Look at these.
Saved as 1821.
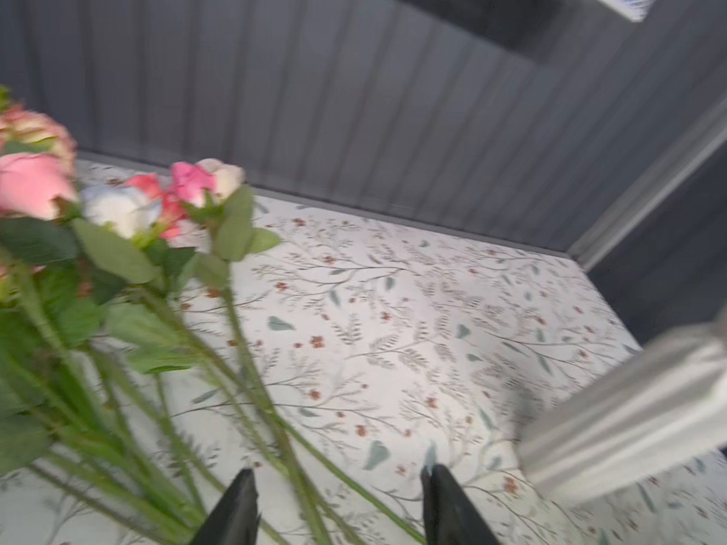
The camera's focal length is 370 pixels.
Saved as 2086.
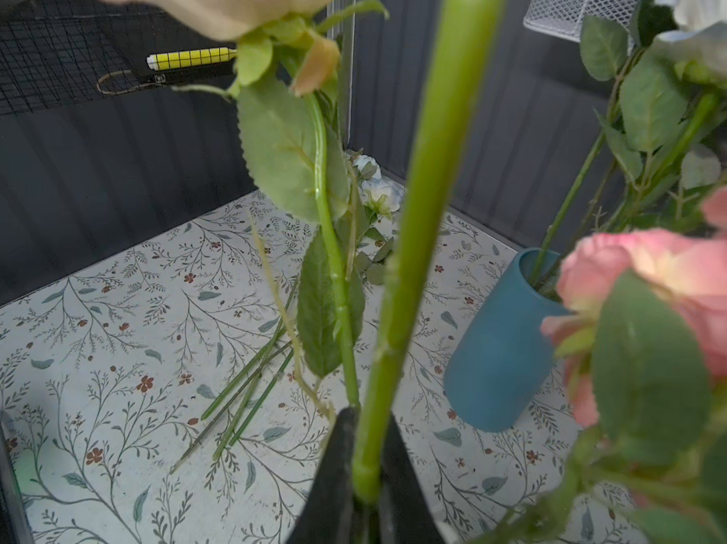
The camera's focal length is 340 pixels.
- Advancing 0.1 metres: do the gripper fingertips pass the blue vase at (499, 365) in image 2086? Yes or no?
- no
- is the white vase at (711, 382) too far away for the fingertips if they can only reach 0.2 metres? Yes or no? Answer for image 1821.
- yes
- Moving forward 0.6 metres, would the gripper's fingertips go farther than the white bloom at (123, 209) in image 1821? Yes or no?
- yes
